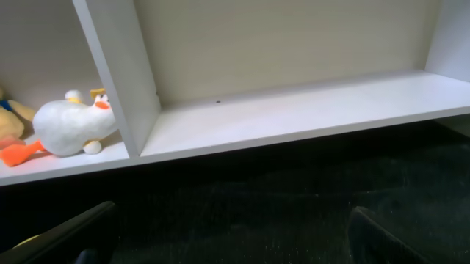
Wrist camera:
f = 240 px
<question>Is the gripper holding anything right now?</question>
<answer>No, the gripper doesn't appear to be holding anything.</answer>
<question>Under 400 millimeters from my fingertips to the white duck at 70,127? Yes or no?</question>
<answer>yes</answer>
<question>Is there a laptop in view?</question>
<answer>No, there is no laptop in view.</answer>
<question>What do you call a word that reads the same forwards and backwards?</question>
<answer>A palindrome</answer>
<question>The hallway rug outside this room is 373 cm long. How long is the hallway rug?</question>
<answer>The hallway rug is 373 cm long.</answer>
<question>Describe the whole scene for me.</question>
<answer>A white shelf with an upright divider runs across the view above a dark area. The section on the left has soft toys in it, while the wider section on the right is mostly empty. Dark gripper parts show at the lower edges of the picture.</answer>
